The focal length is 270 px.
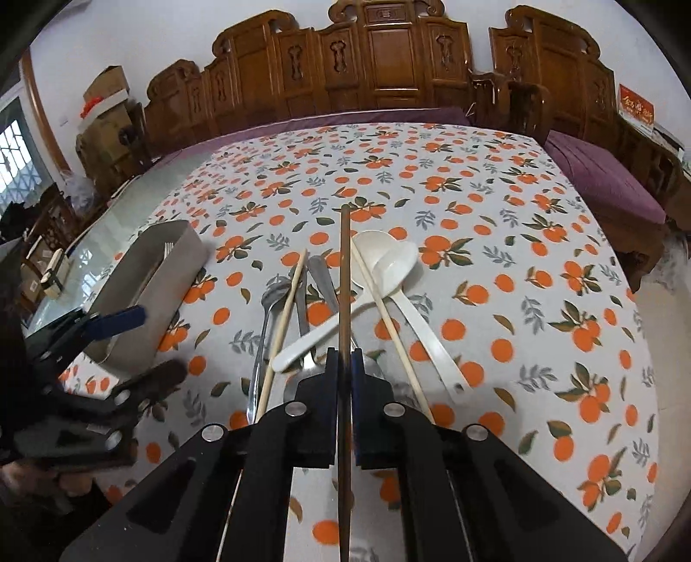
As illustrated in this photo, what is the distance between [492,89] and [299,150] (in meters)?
0.570

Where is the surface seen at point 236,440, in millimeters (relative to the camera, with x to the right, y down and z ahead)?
(-33, 46, 68)

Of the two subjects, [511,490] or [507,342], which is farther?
[507,342]

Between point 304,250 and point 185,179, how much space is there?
512mm

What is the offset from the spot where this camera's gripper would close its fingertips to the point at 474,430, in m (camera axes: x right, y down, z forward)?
(0.039, 0.006, -0.063)

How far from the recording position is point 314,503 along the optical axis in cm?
13.7

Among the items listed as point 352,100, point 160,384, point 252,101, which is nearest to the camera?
point 160,384

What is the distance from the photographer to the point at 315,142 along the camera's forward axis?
0.509 m

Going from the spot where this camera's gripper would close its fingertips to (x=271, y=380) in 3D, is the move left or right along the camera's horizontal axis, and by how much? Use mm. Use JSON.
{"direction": "left", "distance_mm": 60}

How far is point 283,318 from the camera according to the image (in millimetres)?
235

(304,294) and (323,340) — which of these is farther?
(304,294)

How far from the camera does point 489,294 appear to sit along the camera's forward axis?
8.47 inches

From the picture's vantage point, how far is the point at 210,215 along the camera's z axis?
1.273 feet

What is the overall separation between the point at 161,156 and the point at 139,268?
180.7 centimetres

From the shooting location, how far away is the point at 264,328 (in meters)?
0.232

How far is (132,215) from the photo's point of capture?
0.527 m

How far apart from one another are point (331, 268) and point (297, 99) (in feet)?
4.041

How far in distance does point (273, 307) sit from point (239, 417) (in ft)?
0.350

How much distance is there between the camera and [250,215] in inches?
14.05

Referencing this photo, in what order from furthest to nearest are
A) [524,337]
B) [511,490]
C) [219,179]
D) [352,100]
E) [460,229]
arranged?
[352,100], [219,179], [460,229], [524,337], [511,490]

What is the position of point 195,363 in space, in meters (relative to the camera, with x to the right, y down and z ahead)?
(-0.142, 0.069, 0.221)

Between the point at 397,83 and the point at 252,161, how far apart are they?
0.863 m

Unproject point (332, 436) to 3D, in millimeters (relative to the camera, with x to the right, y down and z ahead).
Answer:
(-3, 43, 71)

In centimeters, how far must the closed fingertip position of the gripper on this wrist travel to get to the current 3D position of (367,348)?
7.9

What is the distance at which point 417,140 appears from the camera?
0.442 metres

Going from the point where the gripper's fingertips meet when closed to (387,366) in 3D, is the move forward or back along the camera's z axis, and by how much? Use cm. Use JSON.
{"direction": "forward", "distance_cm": 6.4}

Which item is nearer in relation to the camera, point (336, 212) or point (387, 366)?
point (387, 366)
